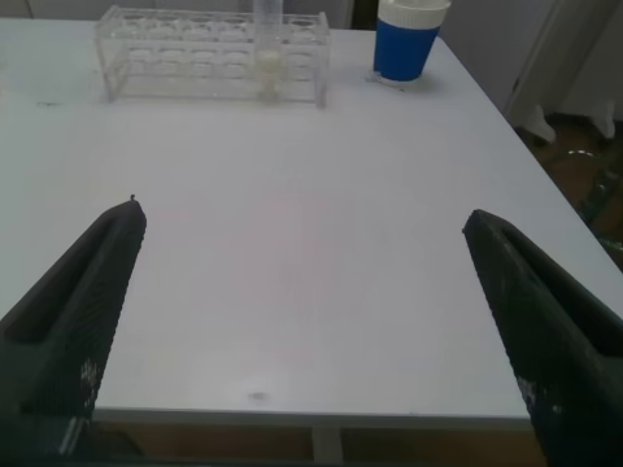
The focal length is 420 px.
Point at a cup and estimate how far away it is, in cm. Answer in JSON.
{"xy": [412, 18], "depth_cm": 44.7}
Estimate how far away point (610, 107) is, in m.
1.73
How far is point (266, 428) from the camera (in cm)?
24.7
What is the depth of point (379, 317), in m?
0.27
